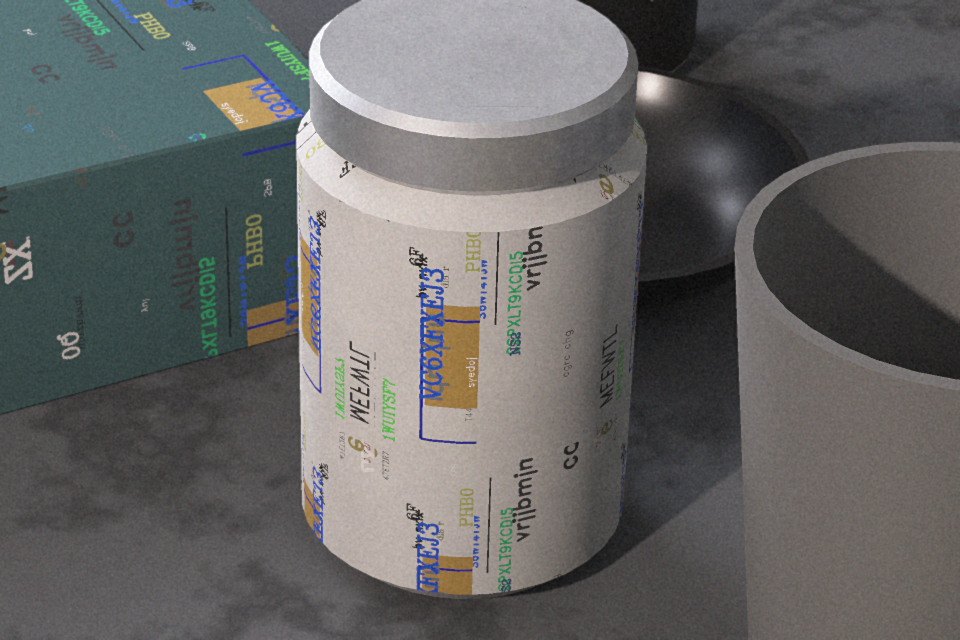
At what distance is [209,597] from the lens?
538mm

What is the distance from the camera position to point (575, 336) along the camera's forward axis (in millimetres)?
505

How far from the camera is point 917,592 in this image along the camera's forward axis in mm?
436

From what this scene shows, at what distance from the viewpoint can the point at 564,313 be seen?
1.643 ft

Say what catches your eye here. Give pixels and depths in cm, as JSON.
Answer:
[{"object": "jar", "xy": [468, 289], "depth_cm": 49.1}]

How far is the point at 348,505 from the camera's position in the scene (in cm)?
53.0

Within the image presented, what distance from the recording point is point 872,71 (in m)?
0.735

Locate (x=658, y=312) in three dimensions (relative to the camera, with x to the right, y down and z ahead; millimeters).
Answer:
(42, -2, 630)

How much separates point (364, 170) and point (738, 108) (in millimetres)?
197

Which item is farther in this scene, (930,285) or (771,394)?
(930,285)

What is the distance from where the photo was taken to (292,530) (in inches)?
21.92

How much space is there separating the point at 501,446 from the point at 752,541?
2.60 inches

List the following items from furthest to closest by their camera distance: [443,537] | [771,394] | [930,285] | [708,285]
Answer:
[708,285], [443,537], [930,285], [771,394]

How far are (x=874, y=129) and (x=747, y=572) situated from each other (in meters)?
0.257

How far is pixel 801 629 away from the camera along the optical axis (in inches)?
17.98

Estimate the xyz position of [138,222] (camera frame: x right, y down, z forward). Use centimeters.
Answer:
(-7.4, -2.1, 58.0)

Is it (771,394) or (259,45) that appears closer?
(771,394)

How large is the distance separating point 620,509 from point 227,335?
0.359 ft
